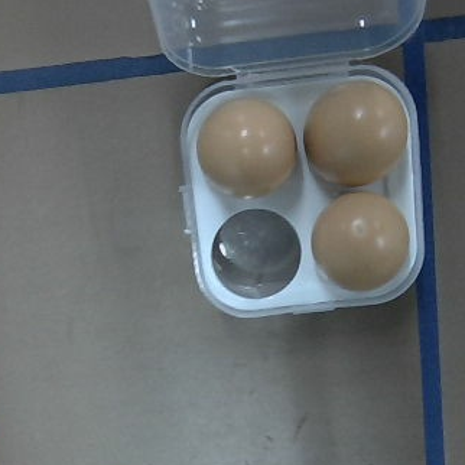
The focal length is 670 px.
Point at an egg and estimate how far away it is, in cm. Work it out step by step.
Pixel: (355, 132)
Opposite edges: (305, 146), (405, 121)
Span in pixels = sqrt((405 - 305)**2 + (146 - 121)**2) = 103 px
True span ~ 4.1 cm
Distance = focal length * true span / span in pixels = 670 * 4.1 / 103 = 26.7 cm
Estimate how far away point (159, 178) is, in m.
0.323
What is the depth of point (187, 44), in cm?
30.0
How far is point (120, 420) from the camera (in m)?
0.349
